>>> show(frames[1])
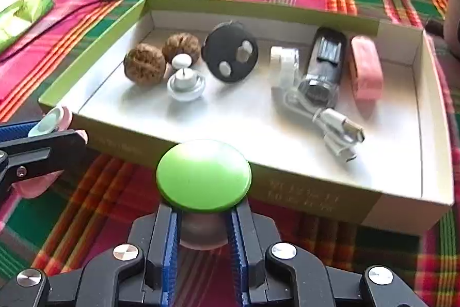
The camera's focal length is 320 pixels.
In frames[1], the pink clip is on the right.
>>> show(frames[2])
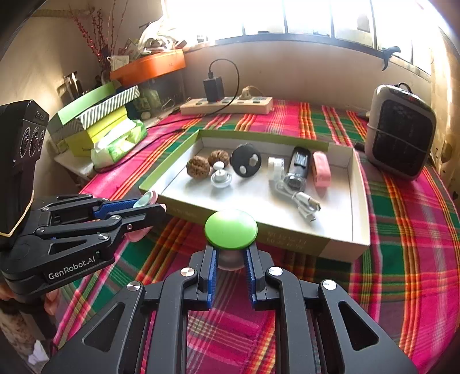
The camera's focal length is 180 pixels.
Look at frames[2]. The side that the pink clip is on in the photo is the right.
